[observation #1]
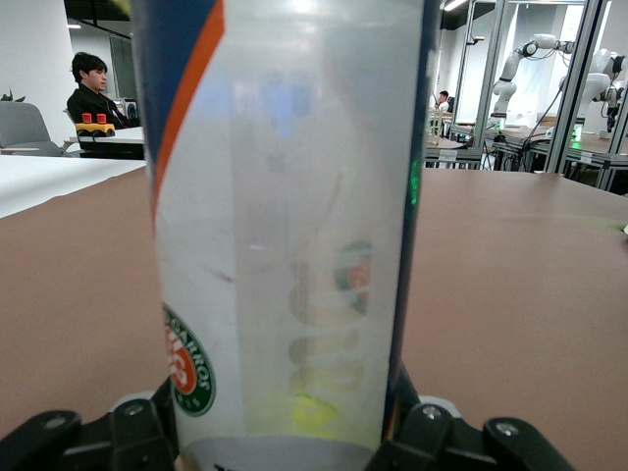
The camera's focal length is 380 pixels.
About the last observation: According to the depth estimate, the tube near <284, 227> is 0.082 metres from the camera.
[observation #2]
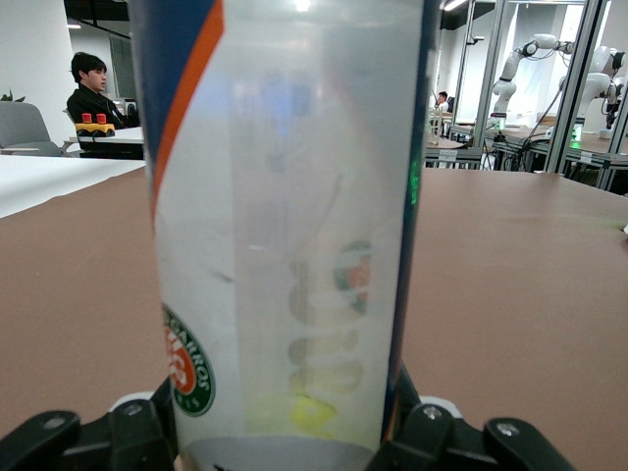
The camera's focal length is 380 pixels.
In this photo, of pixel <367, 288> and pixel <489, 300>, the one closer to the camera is pixel <367, 288>.
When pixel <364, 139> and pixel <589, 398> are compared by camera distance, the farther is pixel <589, 398>.
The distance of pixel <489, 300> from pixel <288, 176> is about 0.359 metres.
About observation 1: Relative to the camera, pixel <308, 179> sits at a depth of 0.079 metres.
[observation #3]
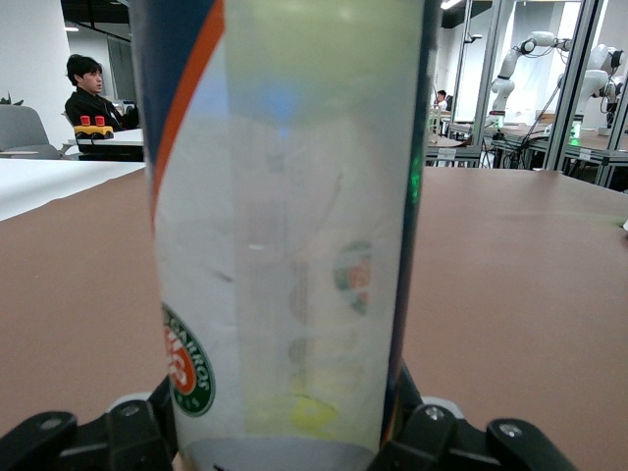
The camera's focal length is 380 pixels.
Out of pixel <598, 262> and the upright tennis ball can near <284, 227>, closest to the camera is the upright tennis ball can near <284, 227>.
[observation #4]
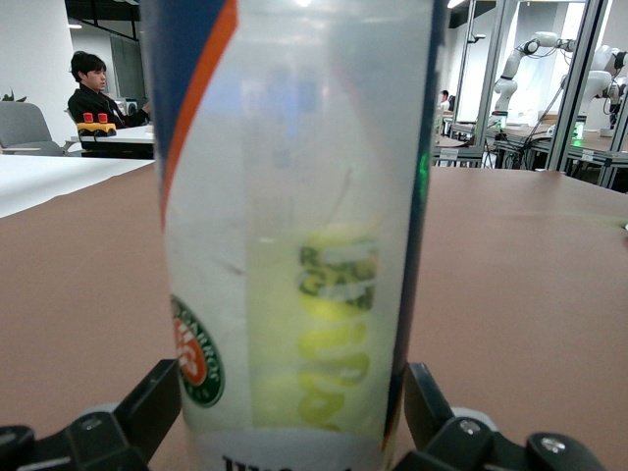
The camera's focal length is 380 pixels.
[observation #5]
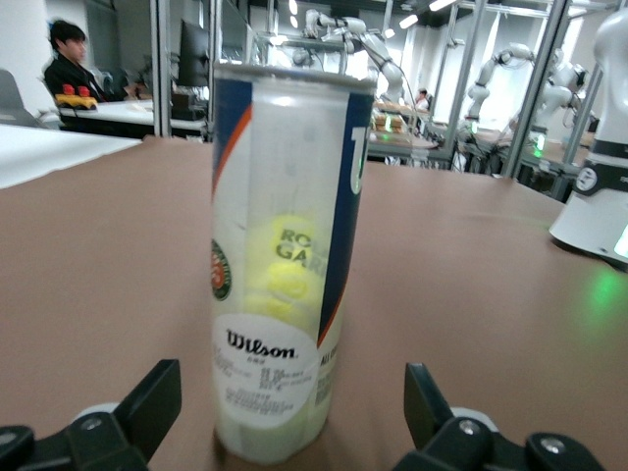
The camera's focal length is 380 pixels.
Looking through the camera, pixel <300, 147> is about 0.153 metres away.
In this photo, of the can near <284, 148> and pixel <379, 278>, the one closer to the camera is the can near <284, 148>.
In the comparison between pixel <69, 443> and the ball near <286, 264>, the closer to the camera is pixel <69, 443>.
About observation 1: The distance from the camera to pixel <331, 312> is 0.088 metres.
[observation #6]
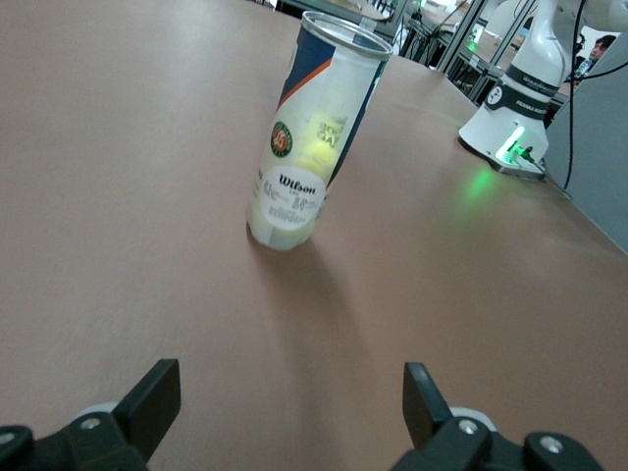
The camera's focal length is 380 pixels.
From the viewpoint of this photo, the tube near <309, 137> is 0.313 metres away.
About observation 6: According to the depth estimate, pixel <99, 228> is 0.339 metres from the camera.
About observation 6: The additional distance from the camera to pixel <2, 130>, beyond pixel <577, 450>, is 0.295 metres.
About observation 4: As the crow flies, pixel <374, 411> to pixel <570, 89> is 1.303 metres.
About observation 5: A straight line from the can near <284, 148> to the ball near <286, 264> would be 0.051 metres long.
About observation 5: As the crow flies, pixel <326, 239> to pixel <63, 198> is 0.601 metres.
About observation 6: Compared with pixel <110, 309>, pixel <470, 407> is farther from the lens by 0.046 metres.
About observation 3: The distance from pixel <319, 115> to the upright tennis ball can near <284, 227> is 0.024 metres.
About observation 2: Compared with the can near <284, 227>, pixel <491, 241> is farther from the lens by 0.469 metres.
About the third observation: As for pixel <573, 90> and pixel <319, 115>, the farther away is pixel <573, 90>.
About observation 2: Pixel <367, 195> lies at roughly 0.085 metres from the camera.
